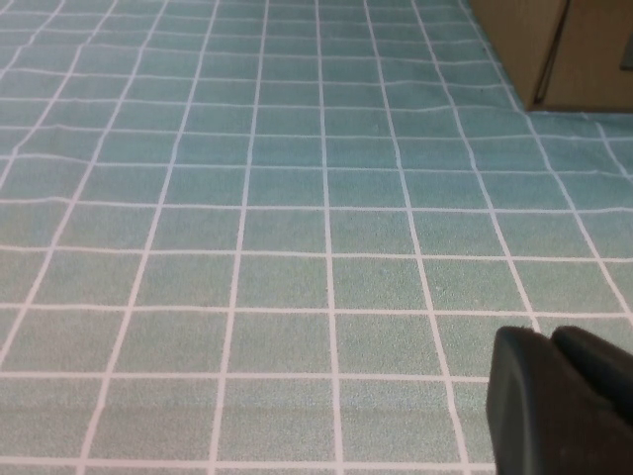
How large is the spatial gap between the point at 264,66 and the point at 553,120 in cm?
21.3

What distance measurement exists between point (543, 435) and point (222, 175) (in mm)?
293

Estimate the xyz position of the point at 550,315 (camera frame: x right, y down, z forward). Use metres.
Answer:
(0.104, 0.032, 0.272)

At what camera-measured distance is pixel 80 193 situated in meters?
0.336

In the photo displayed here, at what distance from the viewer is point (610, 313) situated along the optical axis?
10.76 inches

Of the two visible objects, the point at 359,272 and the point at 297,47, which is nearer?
the point at 359,272

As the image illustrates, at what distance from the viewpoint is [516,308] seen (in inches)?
10.81

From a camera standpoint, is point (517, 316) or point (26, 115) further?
point (26, 115)

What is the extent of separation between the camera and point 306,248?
30.4cm

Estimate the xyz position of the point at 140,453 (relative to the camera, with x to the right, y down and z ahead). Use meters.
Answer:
(-0.064, 0.076, 0.218)

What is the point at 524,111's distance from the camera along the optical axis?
0.414m

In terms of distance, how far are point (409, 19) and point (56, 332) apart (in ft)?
1.355

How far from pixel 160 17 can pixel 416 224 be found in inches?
13.43

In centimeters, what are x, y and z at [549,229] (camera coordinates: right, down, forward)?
(12.1, -0.7, 31.8)

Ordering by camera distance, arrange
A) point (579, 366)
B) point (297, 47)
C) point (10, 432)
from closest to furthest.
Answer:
point (579, 366) < point (10, 432) < point (297, 47)

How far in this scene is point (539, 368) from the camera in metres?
0.098

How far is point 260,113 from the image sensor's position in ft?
1.340

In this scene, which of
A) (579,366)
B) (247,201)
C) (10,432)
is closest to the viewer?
(579,366)

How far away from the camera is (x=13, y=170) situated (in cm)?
35.2

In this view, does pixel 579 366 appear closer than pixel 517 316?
Yes

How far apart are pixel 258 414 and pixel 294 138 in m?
0.203

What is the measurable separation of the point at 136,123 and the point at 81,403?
216 mm

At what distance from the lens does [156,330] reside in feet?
0.861
